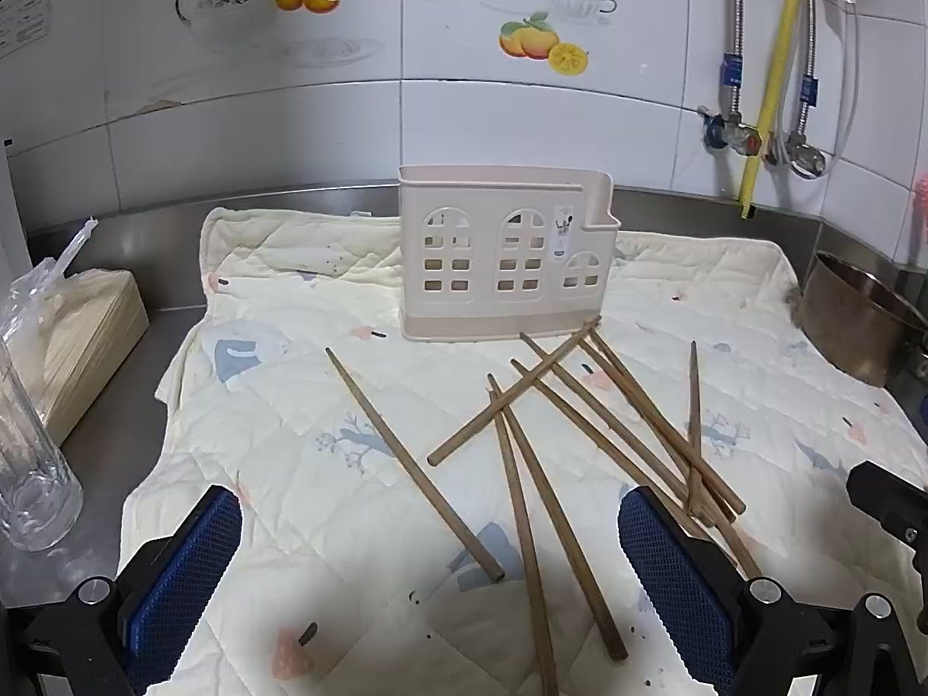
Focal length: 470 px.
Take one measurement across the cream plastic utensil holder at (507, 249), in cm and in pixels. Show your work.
Physical size ≈ 15.6 cm
Edges: (509, 166), (509, 337)
Size in the image = 337 - 166 = 171 px
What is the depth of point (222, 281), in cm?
44.8
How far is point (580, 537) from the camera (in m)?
0.25
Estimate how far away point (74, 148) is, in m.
0.38
